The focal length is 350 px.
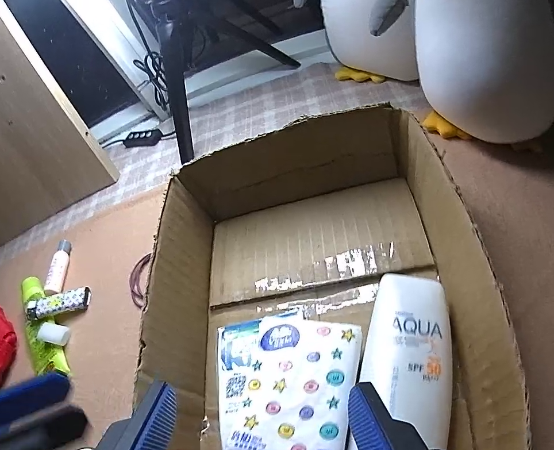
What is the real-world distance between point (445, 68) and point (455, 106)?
31 millimetres

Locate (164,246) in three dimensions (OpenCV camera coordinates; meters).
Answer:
(-0.070, 0.012, 0.215)

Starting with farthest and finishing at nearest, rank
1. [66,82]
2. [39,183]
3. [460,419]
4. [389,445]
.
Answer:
[66,82] → [39,183] → [460,419] → [389,445]

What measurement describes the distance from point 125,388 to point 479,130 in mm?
334

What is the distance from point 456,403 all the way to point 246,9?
47.0 centimetres

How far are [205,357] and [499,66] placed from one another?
0.904 ft

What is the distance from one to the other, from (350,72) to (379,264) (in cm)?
25.3

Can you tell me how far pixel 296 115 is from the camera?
0.36 meters

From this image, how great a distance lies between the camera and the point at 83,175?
1.346ft

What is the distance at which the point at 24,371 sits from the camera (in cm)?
28.6

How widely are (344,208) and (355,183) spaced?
0.02m

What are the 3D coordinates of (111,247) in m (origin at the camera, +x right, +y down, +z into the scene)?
(-0.169, 0.018, 0.337)

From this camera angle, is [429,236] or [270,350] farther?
[429,236]

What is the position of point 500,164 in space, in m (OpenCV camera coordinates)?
(0.172, -0.056, 0.236)

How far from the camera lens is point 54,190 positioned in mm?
423

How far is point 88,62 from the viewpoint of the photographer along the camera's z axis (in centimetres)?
43.2

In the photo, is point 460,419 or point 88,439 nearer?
point 460,419

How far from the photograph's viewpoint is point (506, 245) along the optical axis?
0.20 meters

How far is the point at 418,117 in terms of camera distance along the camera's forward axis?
297mm

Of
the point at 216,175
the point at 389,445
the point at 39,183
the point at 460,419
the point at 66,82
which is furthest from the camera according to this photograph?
the point at 66,82

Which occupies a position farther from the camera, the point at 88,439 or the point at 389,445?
the point at 88,439

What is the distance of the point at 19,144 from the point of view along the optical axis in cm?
37.1

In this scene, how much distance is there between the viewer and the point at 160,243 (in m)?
0.21
